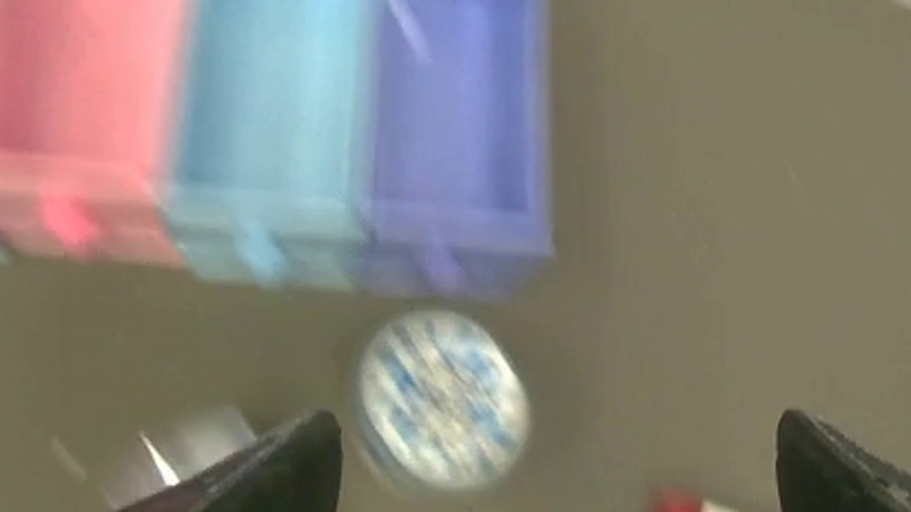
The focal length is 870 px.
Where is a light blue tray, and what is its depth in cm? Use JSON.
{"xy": [295, 41], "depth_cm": 42.7}
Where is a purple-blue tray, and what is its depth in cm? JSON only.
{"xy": [462, 85], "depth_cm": 45.0}
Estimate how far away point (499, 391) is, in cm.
34.6
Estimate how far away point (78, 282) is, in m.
0.374
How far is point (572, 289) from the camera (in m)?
0.442
